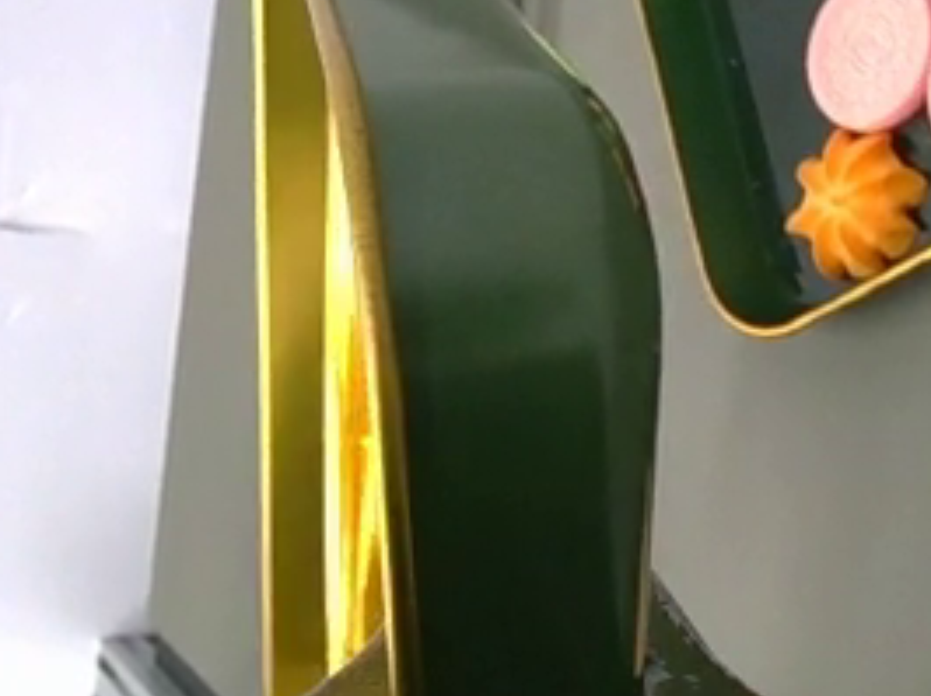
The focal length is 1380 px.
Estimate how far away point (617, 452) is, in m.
0.08
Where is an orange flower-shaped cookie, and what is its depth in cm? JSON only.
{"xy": [862, 194], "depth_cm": 37.2}
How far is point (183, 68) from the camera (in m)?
0.83
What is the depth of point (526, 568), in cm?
8.1
